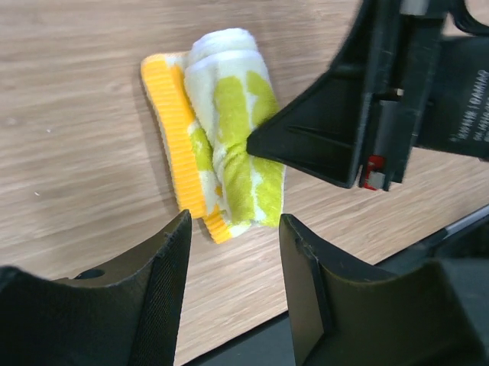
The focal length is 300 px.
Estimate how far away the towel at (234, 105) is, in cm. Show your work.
Actual size: about 13.4 cm
Edge pixels: (211, 33), (273, 226)
Apparent size = sqrt((273 - 211)^2 + (226 - 33)^2) = 203 px
Distance from the camera = focal length * actual size / apparent size = 300 * 13.4 / 203 = 19.8 cm
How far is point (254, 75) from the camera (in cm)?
19.2
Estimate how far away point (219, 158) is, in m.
0.207
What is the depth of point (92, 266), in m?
0.208
